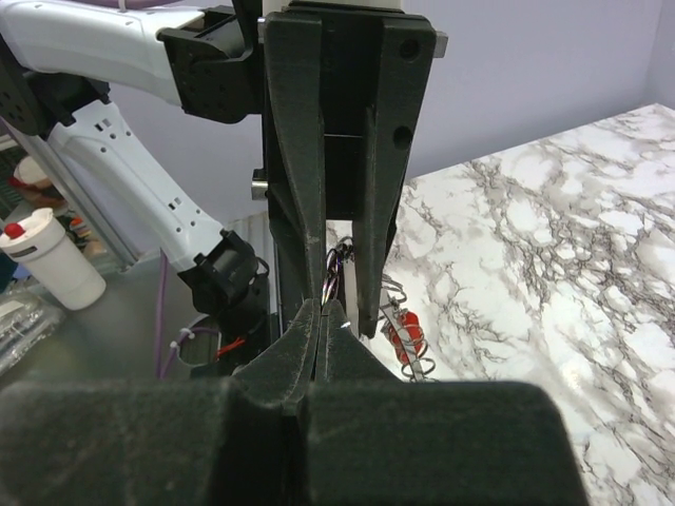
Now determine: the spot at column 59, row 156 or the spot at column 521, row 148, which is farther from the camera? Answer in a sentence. Depth comparison of the spot at column 59, row 156 and the spot at column 521, row 148: the farther is the spot at column 521, row 148.
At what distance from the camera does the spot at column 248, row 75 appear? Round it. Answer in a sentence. The distance between the lens and the spot at column 248, row 75 is 25 centimetres.
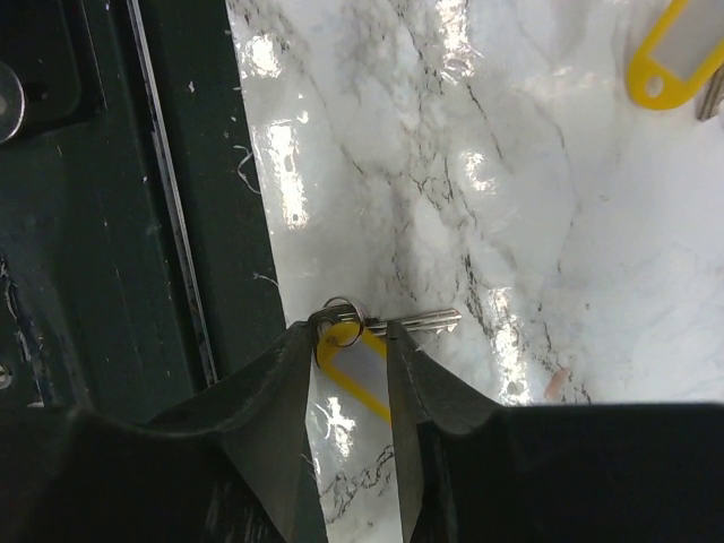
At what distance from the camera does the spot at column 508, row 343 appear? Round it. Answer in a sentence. The distance between the lens and the spot at column 508, row 343 is 15 centimetres.
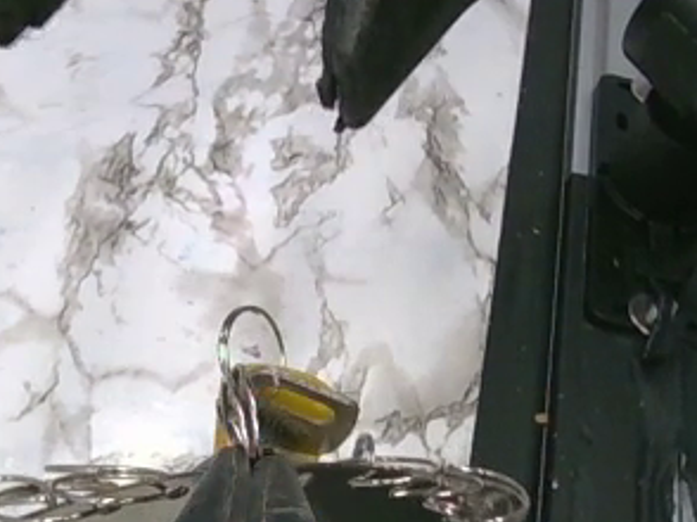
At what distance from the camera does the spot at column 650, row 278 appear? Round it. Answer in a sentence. The distance between the lens and the spot at column 650, row 278 is 50 centimetres.
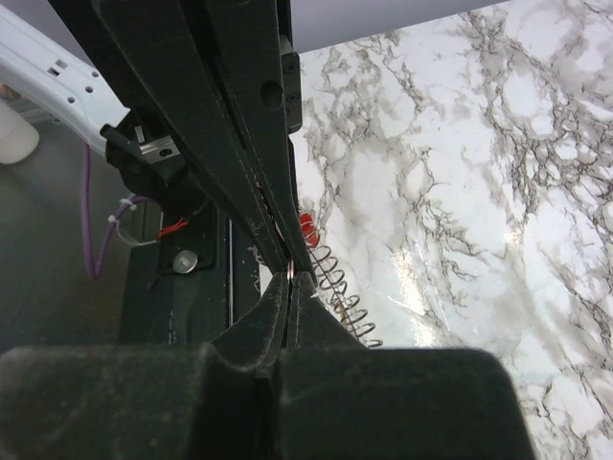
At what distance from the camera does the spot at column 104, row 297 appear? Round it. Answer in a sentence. The distance between the lens and the spot at column 104, row 297 is 44 centimetres.
